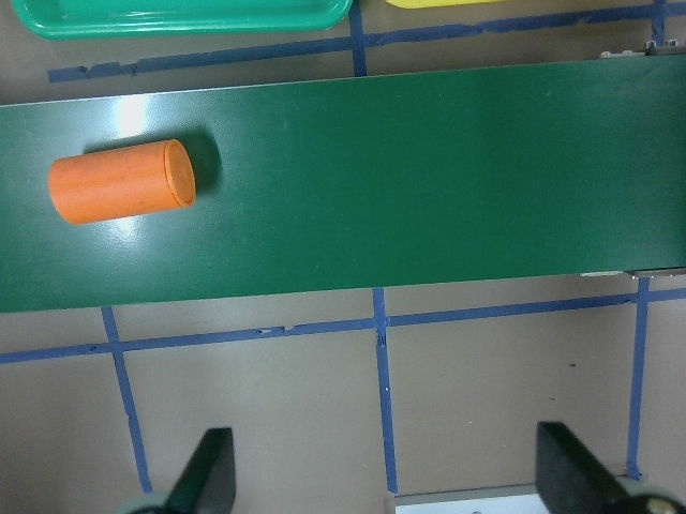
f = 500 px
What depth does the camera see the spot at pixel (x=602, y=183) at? 35.1 cm
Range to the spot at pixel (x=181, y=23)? 36.7 cm
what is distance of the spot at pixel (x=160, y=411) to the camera 47.9 cm
